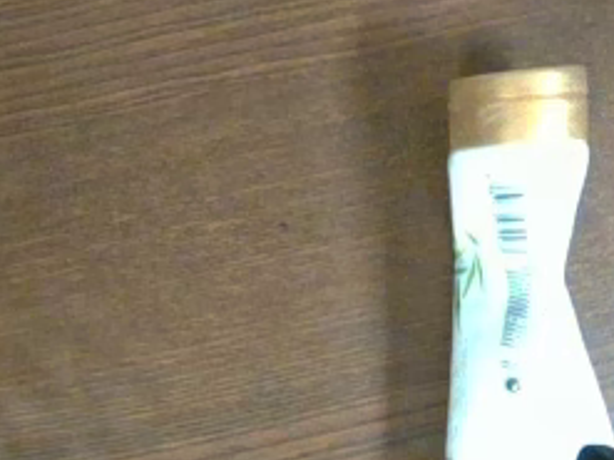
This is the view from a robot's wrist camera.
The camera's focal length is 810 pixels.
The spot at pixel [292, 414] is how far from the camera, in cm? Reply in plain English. The z-distance from the camera to the spot at pixel [292, 414] is 34.5 cm.
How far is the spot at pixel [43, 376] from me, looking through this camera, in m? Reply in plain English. In this image, the depth of the spot at pixel [43, 376] is roughly 0.340 m.
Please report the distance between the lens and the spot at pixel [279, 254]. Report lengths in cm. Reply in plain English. The camera sees the spot at pixel [279, 254] at a depth of 34.3 cm.
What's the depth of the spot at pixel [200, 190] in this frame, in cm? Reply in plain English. The spot at pixel [200, 190] appears at a camera distance of 34.1 cm.
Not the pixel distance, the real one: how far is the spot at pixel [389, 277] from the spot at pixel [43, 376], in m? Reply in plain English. The segment joining the spot at pixel [389, 277] and the spot at pixel [43, 376] has a length of 0.154 m.
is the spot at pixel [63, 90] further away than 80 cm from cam No
